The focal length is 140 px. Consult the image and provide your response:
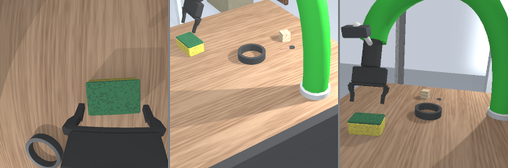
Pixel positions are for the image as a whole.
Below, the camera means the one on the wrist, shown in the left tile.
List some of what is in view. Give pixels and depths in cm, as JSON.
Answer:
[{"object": "sponge", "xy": [113, 96], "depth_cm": 22.7}]

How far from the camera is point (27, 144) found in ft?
0.988

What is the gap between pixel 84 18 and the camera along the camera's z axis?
0.844ft

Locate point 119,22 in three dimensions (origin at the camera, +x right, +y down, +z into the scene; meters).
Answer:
(0.066, -0.118, 0.245)

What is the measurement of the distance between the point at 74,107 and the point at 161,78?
18.5 centimetres

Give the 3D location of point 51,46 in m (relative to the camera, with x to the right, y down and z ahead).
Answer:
(-0.069, -0.077, 0.279)

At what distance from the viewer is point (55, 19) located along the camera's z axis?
0.269 metres

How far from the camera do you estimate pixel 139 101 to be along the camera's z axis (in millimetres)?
220

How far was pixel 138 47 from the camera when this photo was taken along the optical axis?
24.5cm

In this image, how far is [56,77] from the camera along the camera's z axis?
0.937 feet

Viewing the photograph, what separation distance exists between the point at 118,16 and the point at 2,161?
0.540m

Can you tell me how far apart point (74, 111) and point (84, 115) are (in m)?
0.022

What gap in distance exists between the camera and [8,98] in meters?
0.321

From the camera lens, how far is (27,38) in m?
0.287
